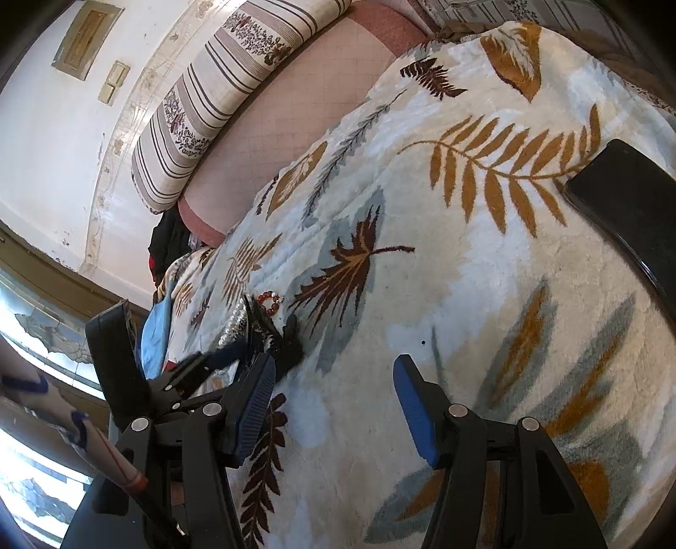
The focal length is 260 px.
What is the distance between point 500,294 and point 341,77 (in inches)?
20.62

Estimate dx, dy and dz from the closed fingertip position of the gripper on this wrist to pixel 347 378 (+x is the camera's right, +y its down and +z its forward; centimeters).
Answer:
(0.8, 2.1, 3.4)

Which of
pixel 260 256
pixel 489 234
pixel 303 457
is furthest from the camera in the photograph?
pixel 260 256

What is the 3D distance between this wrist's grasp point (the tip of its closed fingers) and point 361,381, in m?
0.04

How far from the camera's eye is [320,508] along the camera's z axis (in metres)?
0.12

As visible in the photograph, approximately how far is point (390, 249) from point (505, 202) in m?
0.09

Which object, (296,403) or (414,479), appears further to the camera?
(296,403)

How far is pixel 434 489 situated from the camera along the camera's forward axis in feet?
0.29

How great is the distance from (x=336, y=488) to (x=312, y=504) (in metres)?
0.03

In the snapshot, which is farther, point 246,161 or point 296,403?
point 246,161

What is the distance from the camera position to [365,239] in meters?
0.21

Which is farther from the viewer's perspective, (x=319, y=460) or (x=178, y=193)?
(x=178, y=193)

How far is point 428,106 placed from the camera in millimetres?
223

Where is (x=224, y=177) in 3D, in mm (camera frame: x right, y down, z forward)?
(-266, -281, 553)

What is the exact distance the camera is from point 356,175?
26.6 centimetres

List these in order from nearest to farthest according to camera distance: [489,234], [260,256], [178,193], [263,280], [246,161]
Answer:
[489,234] < [263,280] < [260,256] < [246,161] < [178,193]

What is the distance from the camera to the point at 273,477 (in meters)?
0.16

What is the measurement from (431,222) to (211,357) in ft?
0.71

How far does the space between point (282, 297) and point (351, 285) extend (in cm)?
9.6

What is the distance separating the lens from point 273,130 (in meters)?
0.48

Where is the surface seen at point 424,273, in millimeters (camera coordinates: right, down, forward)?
(57, -11, 154)

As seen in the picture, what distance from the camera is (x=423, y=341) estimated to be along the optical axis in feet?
0.45

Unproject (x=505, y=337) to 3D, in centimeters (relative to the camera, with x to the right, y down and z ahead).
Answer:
(8.1, 2.2, 10.1)

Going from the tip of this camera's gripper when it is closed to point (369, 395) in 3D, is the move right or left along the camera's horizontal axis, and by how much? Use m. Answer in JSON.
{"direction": "right", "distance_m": 0.021}

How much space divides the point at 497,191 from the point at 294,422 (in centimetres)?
21.7

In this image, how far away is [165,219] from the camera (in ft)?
2.58

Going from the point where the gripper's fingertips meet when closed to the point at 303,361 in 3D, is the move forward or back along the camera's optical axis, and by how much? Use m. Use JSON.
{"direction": "forward", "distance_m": 0.073}
